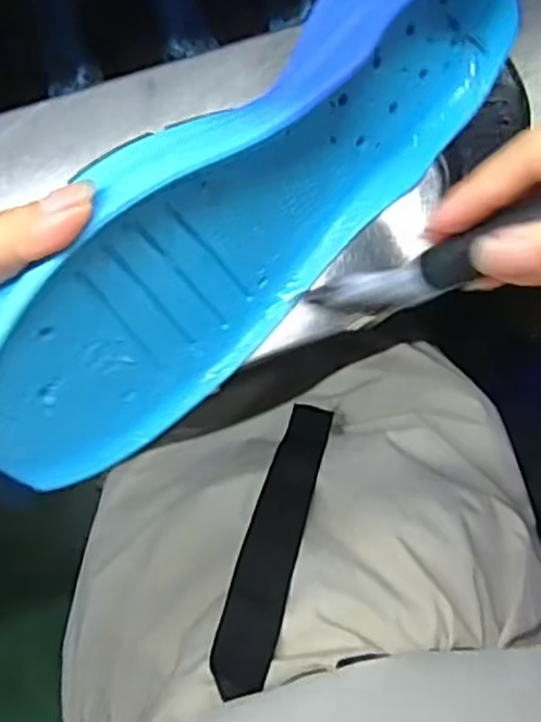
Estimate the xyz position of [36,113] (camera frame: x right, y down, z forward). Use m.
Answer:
(-0.170, -0.189, 0.551)

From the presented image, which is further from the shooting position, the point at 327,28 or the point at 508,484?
the point at 508,484

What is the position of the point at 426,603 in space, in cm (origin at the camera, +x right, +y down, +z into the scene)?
(8.5, 12.6, 38.4)

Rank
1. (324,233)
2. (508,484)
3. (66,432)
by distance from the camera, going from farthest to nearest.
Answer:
(508,484) > (324,233) > (66,432)

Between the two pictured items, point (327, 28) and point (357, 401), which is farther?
point (357, 401)

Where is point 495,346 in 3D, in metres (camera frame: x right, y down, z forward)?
(0.422, -0.031, 1.269)

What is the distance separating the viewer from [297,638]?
38.7 centimetres

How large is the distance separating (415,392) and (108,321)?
344mm

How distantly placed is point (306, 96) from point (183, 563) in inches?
12.89

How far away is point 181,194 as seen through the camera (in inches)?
10.23

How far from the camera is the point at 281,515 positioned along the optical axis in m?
0.441

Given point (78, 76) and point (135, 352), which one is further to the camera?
point (78, 76)

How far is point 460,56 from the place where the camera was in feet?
1.026

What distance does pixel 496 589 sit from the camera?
405 millimetres

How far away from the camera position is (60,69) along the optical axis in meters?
0.599

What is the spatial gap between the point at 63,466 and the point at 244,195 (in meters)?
0.118

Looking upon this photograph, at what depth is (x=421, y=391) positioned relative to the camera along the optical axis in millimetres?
561

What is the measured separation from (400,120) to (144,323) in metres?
0.144

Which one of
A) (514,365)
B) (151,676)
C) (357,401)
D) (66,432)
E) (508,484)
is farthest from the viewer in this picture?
(514,365)

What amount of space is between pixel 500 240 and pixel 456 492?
0.942ft

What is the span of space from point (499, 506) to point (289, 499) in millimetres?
134

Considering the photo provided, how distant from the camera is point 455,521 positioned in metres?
0.422

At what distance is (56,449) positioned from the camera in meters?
0.266
